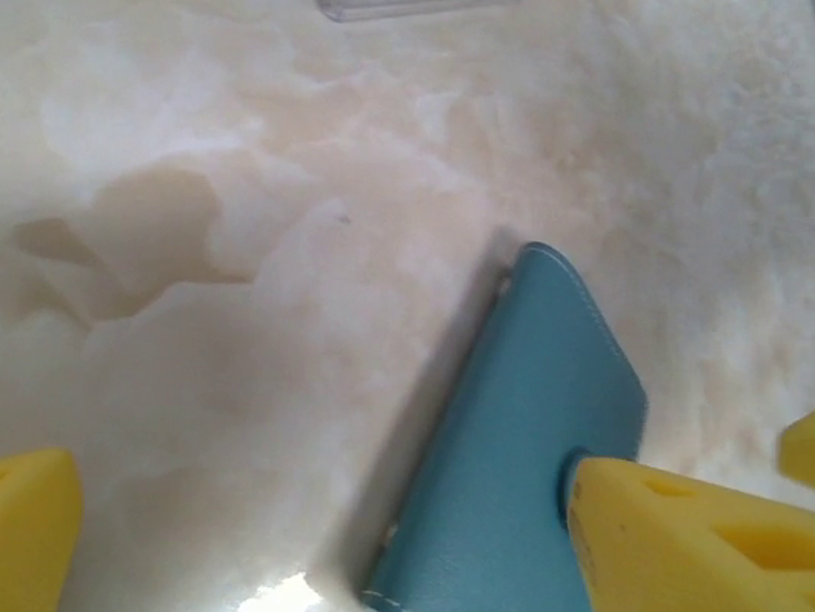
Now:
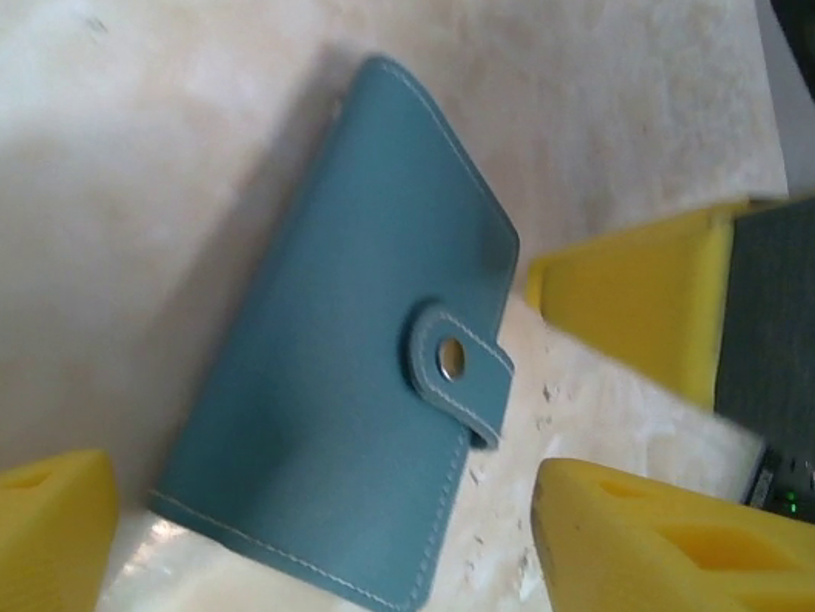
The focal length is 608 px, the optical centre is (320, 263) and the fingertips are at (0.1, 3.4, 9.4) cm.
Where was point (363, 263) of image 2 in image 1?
[530, 416]
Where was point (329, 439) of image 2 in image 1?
[499, 566]
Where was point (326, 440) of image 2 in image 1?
[497, 567]
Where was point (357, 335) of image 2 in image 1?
[522, 478]
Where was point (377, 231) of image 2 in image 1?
[541, 389]
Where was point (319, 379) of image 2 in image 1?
[493, 513]
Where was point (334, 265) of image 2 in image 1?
[509, 417]
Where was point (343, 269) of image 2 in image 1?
[515, 421]
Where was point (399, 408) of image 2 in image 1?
[553, 544]
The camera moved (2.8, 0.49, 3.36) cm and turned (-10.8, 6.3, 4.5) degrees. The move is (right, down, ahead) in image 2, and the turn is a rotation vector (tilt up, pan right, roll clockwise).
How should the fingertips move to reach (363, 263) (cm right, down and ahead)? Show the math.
Match in image 1: (530, 416)
Lens distortion: small
With the camera's turn undone = (530, 416) rotated by (10.8, -6.3, -4.5) degrees = (459, 282)
Disparity in x = 459 - 363 = 96 px
Pixels from centre = 459 - 320 = 139 px
Depth = (focal length · move right - pixels from centre · move ahead) / disparity = (608 · 2.8 - 139 · 3.36) / 96 = (1702.4 - 467.04) / 96 = 1235.36 / 96 = 12.9 cm
Right of the camera = (x - centre x) · depth / focal length = (363 - 320) · 12.9 / 608 = 0.9 cm
Down from the camera = (y - centre y) · depth / focal length = (263 - 263) · 12.9 / 608 = 0.0 cm
From the fingertips = (right, down, depth) - fingertips = (0.9, 0.0, 12.9) - (0.1, 3.4, 9.4) = (0.8, -3.4, 3.5) cm
Between the fingers? no
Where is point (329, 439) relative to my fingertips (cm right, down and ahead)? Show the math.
Match in image 1: (499, 566)
Lens distortion: small
With the camera's turn undone = (499, 566) rotated by (10.8, -6.3, -4.5) degrees = (435, 417)
Disparity in x = 435 - 329 = 106 px
Pixels from centre = 435 - 320 = 115 px
Depth = (focal length · move right - pixels from centre · move ahead) / disparity = (608 · 2.8 - 115 · 3.36) / 106 = (1702.4 - 386.4) / 106 = 1316 / 106 = 12.4 cm
Right of the camera = (x - centre x) · depth / focal length = (329 - 320) · 12.4 / 608 = 0.2 cm
Down from the camera = (y - centre y) · depth / focal length = (439 - 263) · 12.4 / 608 = 3.6 cm
From the fingertips = (right, down, depth) - fingertips = (0.2, 3.6, 12.4) - (0.1, 3.4, 9.4) = (0.1, 0.2, 3.0) cm
Between the fingers? no
